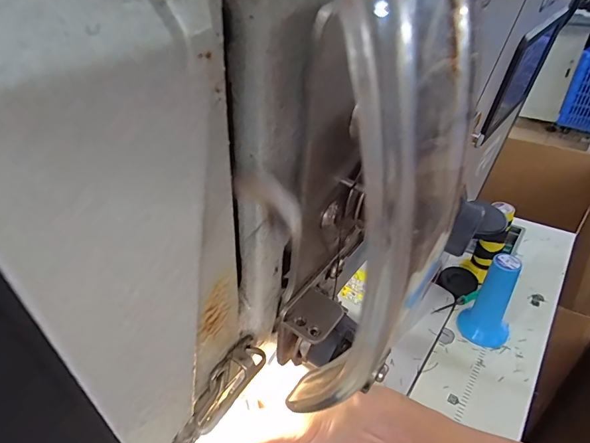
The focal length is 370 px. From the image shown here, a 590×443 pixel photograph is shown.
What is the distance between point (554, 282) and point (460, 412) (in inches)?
10.52

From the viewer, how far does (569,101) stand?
7.416 ft

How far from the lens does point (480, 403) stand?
0.421m

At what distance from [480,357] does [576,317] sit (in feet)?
1.017

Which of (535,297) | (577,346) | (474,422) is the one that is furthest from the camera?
(577,346)

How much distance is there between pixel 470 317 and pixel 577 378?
467 mm

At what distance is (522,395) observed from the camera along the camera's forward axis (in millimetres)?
424

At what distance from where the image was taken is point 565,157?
1.101 m

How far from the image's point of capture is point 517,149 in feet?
3.739

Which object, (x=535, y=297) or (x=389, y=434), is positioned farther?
(x=535, y=297)

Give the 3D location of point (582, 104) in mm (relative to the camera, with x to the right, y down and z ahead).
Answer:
(1679, -679, 2231)

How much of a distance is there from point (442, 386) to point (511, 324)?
0.469 ft

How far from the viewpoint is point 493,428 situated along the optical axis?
15.75 inches

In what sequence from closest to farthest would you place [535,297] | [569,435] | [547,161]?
[535,297] < [569,435] < [547,161]

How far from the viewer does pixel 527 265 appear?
581 millimetres

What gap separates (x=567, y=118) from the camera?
2330 mm

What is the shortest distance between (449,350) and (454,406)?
73 millimetres

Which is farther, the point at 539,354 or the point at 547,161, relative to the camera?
the point at 547,161

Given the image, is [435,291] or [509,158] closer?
[435,291]

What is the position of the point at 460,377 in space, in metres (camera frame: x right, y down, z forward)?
(0.199, 0.187, 0.445)

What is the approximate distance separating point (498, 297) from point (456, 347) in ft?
0.278

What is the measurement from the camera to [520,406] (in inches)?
16.36

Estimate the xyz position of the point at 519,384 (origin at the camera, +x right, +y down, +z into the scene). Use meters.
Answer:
(0.261, 0.190, 0.434)
